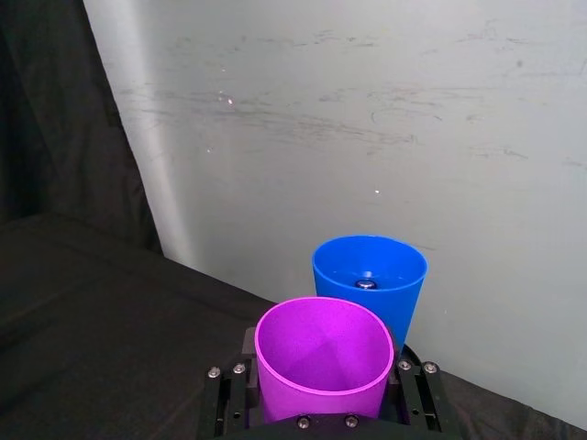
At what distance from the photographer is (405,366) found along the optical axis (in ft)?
0.437

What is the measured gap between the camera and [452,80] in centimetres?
50.1

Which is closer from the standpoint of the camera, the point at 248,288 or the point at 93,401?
the point at 93,401

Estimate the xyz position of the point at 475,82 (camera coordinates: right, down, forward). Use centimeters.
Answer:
(24.8, -18.8, 48.7)

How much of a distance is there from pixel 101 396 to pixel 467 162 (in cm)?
54.5

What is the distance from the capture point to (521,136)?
19.03 inches

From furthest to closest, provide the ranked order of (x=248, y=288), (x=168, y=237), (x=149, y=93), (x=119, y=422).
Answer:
1. (x=168, y=237)
2. (x=248, y=288)
3. (x=149, y=93)
4. (x=119, y=422)

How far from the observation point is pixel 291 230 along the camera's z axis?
791mm

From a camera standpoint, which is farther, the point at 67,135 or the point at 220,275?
the point at 220,275

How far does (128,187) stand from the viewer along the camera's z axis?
2.851 feet

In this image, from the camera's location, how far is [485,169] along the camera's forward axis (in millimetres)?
524

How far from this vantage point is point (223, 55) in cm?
69.7

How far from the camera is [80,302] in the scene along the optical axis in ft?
1.527

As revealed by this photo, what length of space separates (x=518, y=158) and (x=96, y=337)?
58.5 centimetres

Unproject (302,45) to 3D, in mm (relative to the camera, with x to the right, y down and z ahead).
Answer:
(16, -293, 601)

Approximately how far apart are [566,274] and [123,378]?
59.8 cm

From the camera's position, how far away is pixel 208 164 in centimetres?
85.0

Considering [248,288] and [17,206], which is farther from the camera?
[248,288]

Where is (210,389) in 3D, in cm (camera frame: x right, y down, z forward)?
(-2.9, 5.9, 12.6)

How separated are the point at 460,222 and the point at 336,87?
300 mm

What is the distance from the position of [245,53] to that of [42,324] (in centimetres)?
54.0

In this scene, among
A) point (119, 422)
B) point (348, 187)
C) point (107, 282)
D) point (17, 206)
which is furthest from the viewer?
point (17, 206)

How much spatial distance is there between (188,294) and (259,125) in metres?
0.387
